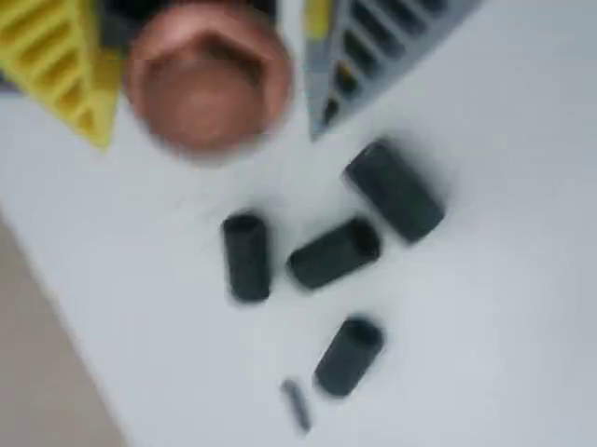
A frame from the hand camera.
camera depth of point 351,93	9.3 centimeters
